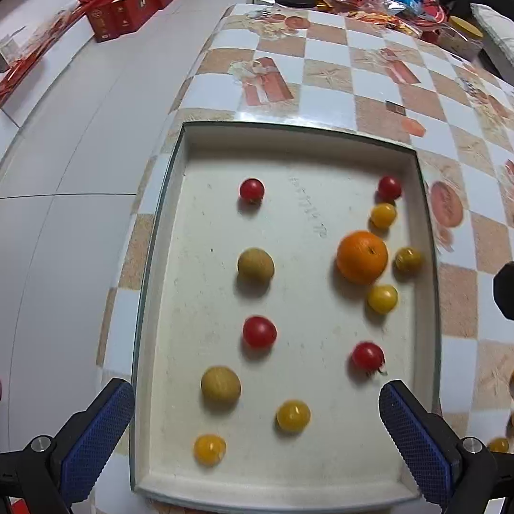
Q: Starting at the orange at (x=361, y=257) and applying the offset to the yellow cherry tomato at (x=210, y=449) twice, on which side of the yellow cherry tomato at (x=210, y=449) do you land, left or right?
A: Left.
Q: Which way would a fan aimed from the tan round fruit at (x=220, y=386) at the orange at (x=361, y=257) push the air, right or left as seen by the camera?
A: Right.
